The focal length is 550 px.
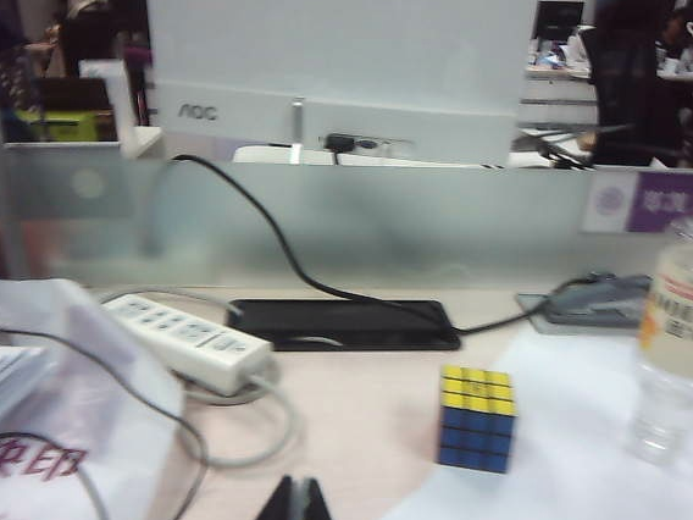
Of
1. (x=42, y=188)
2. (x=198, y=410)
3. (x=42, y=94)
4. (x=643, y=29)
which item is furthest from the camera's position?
(x=643, y=29)

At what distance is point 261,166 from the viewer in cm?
64.4

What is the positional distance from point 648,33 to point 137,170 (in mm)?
2085

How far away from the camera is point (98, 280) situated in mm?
690

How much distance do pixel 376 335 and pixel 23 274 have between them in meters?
0.42

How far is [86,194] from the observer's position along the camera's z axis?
0.64 meters

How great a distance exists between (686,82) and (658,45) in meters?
1.80

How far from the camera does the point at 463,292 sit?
72.8cm

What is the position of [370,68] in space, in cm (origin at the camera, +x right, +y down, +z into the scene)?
(3.3, -26.4, 76.9)

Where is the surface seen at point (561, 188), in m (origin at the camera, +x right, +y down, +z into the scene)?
(0.268, -0.089, 0.688)

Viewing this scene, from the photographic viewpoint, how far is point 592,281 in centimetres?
73.6

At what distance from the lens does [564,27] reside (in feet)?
16.92

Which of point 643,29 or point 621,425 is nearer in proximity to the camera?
point 621,425

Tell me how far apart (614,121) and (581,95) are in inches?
93.49

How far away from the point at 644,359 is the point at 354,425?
24.1cm

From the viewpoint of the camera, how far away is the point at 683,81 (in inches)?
141.44

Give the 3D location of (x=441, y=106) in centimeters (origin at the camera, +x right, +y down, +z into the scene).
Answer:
(13.3, -21.5, 77.7)

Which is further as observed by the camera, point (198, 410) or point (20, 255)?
point (20, 255)

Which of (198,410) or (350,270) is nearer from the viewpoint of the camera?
(198,410)

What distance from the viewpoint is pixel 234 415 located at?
488mm

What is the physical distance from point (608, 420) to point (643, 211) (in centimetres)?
32.0

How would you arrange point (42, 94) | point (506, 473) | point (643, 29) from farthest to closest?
point (643, 29) → point (42, 94) → point (506, 473)

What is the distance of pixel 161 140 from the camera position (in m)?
1.00
